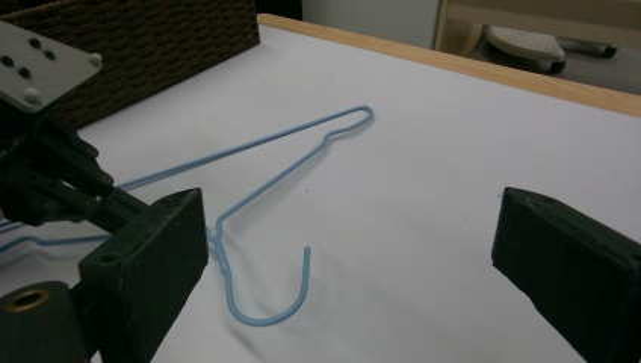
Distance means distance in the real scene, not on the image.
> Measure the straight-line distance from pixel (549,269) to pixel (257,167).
~263 mm
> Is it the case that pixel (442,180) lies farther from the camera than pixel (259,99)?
no
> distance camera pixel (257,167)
~311 mm
